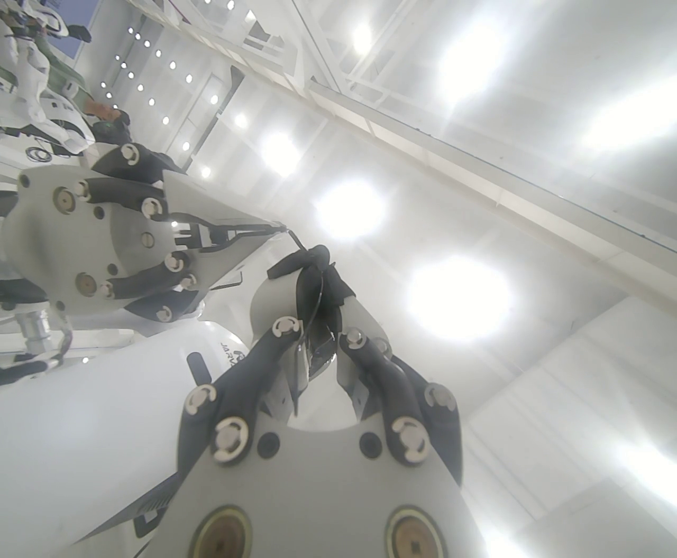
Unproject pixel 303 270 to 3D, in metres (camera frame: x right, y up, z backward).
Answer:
(-0.012, 0.004, -0.131)

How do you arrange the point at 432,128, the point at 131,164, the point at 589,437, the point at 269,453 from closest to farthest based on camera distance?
1. the point at 269,453
2. the point at 131,164
3. the point at 589,437
4. the point at 432,128

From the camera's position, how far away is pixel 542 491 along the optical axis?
1720 mm

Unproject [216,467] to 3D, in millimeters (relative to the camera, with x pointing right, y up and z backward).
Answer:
(-28, -49, -60)

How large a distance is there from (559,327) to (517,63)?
2773 millimetres

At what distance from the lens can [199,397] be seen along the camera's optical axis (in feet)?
0.24

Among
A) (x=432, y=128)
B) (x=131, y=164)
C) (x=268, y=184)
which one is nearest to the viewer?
(x=131, y=164)

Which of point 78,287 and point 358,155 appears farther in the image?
point 358,155

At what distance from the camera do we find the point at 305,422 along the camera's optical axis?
3.07 m

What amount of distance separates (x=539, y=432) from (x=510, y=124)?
114.26 inches

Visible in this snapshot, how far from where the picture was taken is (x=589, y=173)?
197.4 cm

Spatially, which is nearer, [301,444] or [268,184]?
[301,444]

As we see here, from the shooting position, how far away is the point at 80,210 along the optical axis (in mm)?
143

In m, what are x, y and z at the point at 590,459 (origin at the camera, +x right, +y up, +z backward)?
(1.790, -1.237, -1.592)

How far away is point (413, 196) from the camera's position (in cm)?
301.2

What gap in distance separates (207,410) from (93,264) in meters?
0.14

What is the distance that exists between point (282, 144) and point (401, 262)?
10.188 ft

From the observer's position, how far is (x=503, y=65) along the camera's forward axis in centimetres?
256.5

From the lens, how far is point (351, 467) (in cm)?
6.2

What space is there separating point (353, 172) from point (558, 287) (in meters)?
2.70

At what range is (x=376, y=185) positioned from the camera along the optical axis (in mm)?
3244

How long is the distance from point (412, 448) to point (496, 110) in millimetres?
3643

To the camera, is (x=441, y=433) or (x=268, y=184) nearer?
(x=441, y=433)
